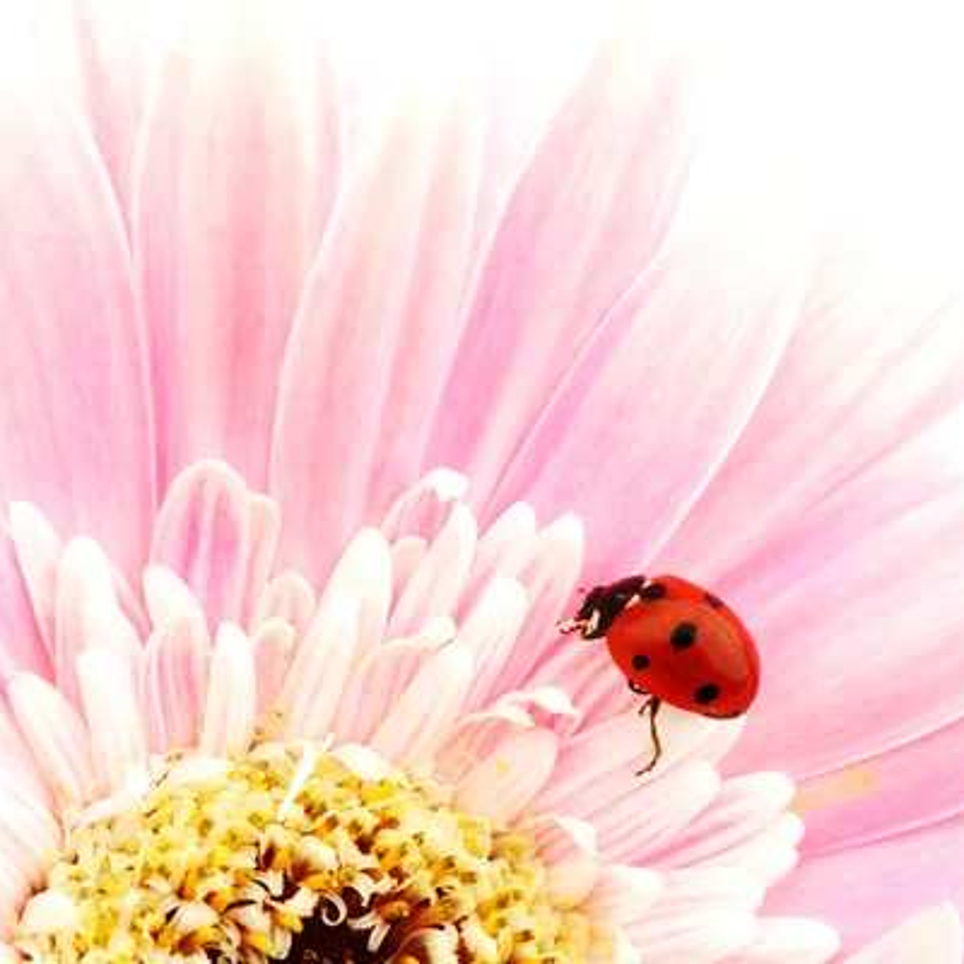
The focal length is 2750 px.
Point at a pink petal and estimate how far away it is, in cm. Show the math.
Pixel: (379, 316)
Edge pixels: (312, 572), (451, 51)
Apparent size = sqrt((451 - 312)**2 + (572 - 51)**2) = 539 px
Actual size ~ 2.0 cm
Depth = focal length * actual size / apparent size = 2750 * 2.0 / 539 = 10.2 cm
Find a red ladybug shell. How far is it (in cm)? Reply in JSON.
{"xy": [685, 649], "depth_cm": 10.4}
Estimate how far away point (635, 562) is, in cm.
11.0
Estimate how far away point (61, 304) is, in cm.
10.0
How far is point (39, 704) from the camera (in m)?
0.100
